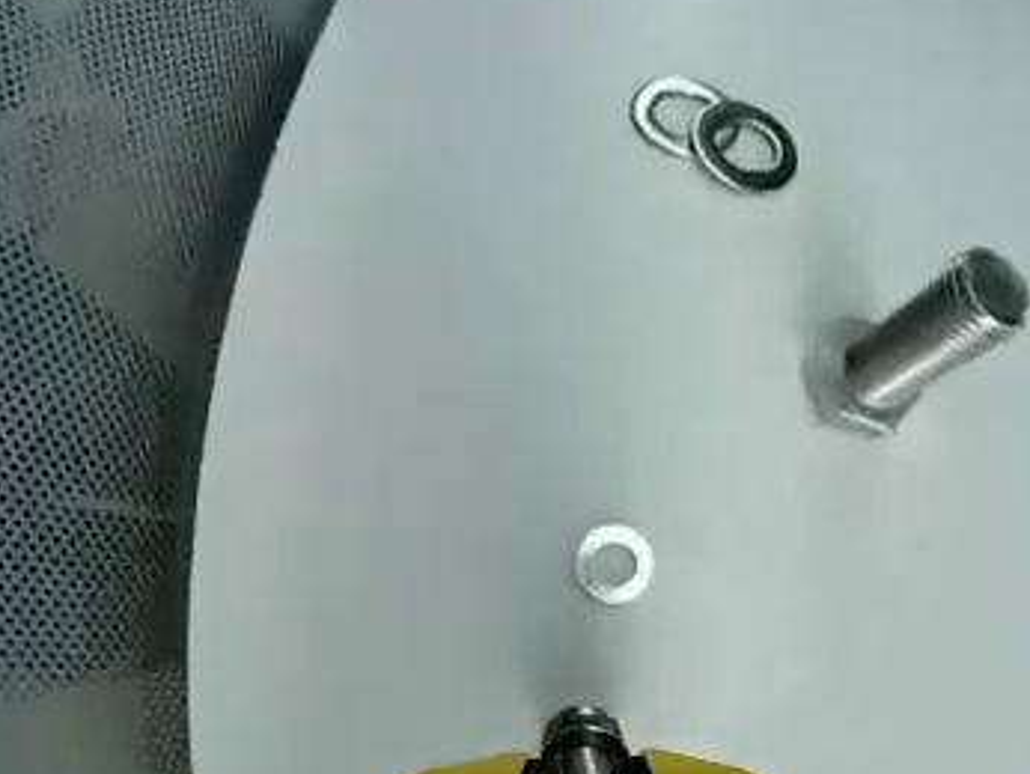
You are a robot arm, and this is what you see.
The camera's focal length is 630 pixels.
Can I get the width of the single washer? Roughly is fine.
About 0.02 m.
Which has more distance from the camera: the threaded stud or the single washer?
Farther: the single washer
